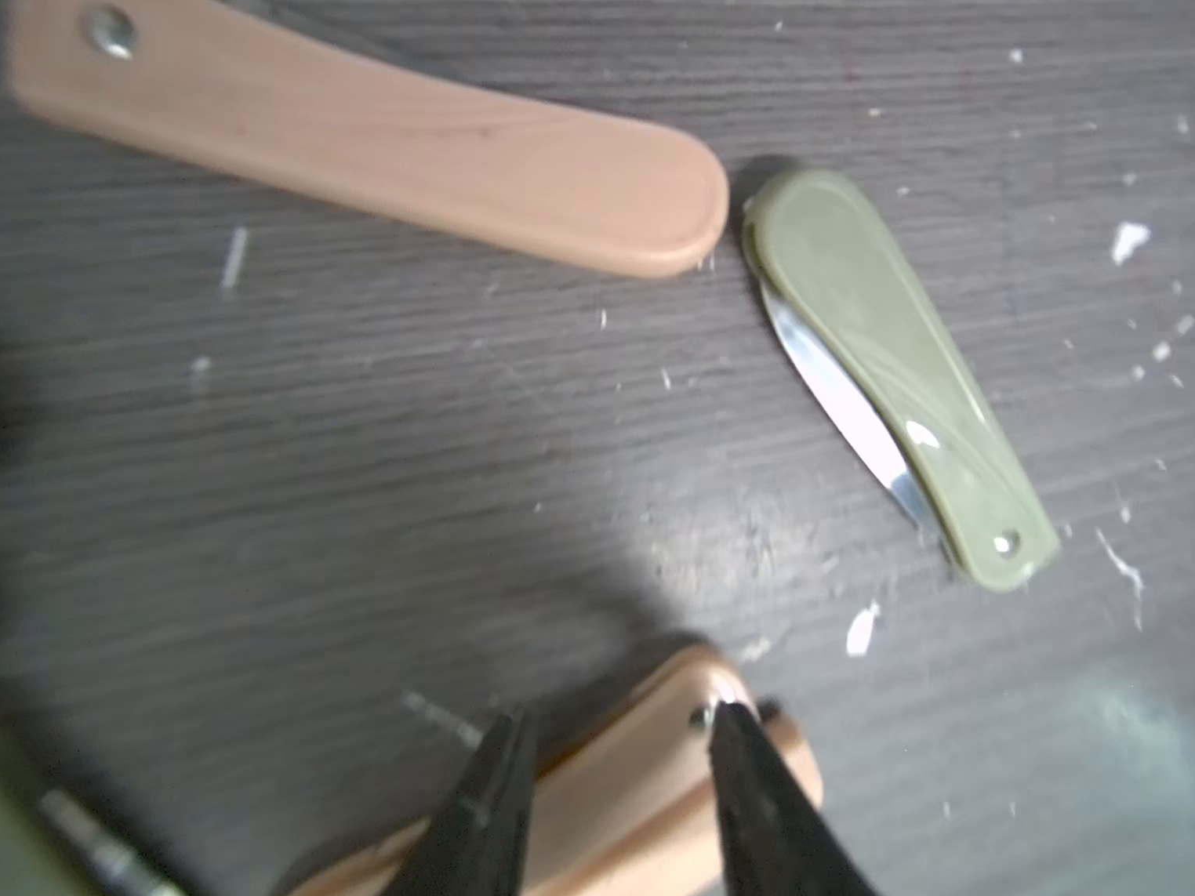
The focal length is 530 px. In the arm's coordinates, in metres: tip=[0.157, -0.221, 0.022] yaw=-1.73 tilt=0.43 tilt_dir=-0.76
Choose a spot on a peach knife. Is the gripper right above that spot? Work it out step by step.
Peach knife: at (607, 810)
Where the gripper would land: (602, 705)
Offset right in the picture ≈ -0.002 m
Offset up in the picture ≈ -0.015 m
Picture right, in the arm's axes = (cos(yaw), sin(yaw)) = (cos(-1.73), sin(-1.73)) = (-0.159, -0.987)
Picture up, in the arm's axes = (-sin(yaw), cos(yaw)) = (0.987, -0.159)
Move = offset right × picture right + offset up × picture up = -0.002 × (-0.159, -0.987) + (-0.015) × (0.987, -0.159) = (-0.014, 0.004) m
Goal = tip + move = (0.157, -0.221) + (-0.014, 0.004) = (0.143, -0.217) m
Distance to move = √((-0.014)² + 0.004²) = 0.015 m
Lined up (within 0.02 m)? 0.015 < 0.02, so yes
